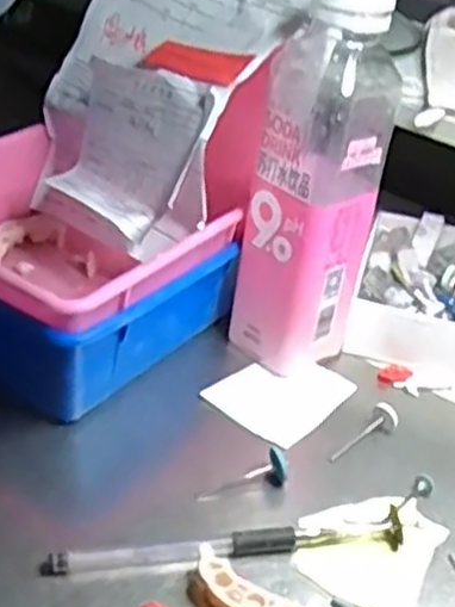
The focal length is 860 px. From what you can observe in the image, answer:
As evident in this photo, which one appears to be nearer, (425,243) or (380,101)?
(380,101)

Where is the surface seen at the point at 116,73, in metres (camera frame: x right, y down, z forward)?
(-0.062, -0.128, 0.502)

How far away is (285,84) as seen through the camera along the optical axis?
47.9 centimetres

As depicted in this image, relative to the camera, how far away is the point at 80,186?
0.511 meters

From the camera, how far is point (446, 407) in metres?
0.512

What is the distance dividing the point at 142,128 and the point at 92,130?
0.047 metres

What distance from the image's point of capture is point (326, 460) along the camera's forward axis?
0.457m

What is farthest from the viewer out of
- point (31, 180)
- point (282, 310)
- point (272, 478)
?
point (31, 180)

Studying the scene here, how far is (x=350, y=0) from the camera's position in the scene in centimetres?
42.9

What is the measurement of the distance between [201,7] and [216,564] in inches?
12.58

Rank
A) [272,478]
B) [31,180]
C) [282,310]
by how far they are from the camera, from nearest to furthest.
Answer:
[272,478] < [282,310] < [31,180]

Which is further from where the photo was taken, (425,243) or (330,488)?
(425,243)

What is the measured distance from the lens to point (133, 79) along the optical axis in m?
0.496

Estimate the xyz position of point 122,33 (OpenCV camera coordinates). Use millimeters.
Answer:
(-62, -160, 537)

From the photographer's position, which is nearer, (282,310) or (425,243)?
(282,310)

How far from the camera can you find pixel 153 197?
480mm

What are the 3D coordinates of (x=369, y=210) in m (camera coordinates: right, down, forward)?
(0.080, -0.052, 0.484)

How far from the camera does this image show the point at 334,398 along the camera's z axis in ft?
1.656

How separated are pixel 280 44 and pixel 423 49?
0.167 meters

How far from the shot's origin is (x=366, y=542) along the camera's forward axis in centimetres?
40.7

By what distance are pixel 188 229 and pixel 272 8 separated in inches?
5.09

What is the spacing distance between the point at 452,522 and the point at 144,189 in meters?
0.244
